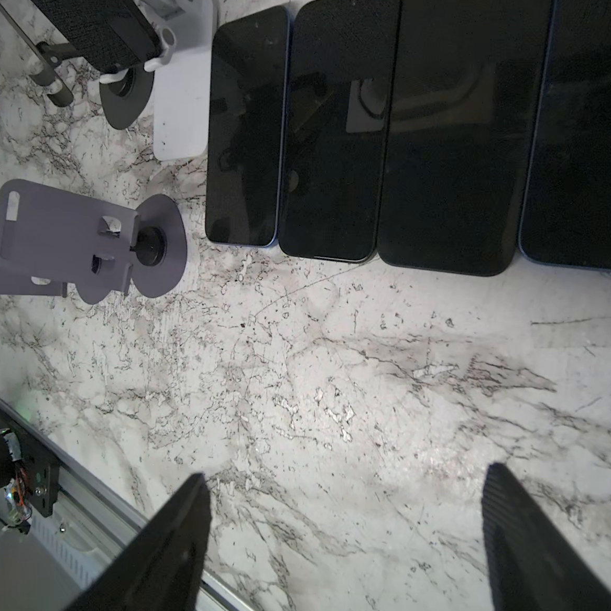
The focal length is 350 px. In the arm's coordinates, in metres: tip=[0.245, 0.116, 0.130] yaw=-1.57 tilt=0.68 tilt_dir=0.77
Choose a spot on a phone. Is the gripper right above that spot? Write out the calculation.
Phone: pixel (253, 39)
Where the gripper would land: (424, 390)
Gap right in the picture ≈ -0.111 m
Gap up in the picture ≈ 0.214 m
Picture right, in the arm's axes = (cos(yaw), sin(yaw)) = (cos(-1.57), sin(-1.57)) = (0.001, -1.000)
Picture up, in the arm's axes = (-sin(yaw), cos(yaw)) = (1.000, 0.001)
Move = gap right × picture right + gap up × picture up = -0.111 × (0.001, -1.000) + 0.214 × (1.000, 0.001) = (0.214, 0.111) m
Goal = tip + move = (0.245, 0.116) + (0.214, 0.111) = (0.459, 0.227) m
Length of the move = √(0.214² + 0.111²) = 0.241 m
Lined up (within 0.02 m)? 0.241 ≥ 0.02, so no
